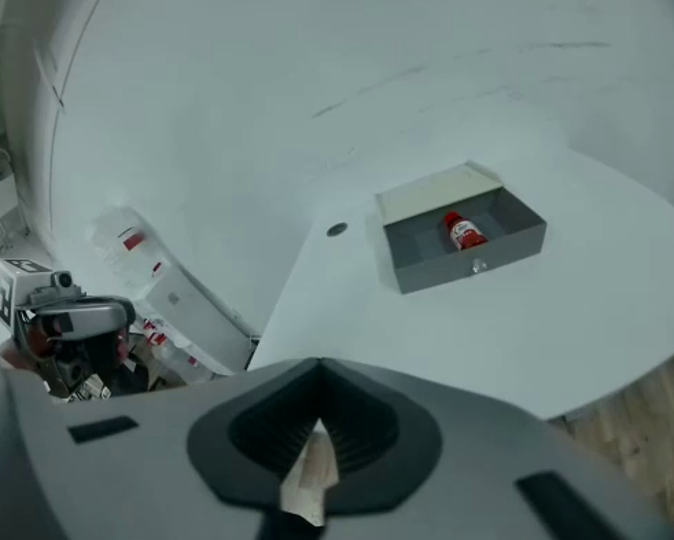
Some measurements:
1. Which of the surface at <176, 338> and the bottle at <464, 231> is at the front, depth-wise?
I'd say the bottle at <464, 231>.
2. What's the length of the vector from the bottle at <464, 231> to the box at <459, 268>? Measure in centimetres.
Around 6.5 centimetres.
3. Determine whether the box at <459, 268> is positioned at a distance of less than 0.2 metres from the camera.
nope
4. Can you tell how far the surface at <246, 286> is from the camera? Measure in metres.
It's roughly 0.989 metres from the lens.
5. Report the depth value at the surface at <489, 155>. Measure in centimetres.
About 45.9 centimetres.
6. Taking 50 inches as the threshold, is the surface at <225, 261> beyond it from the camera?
nope
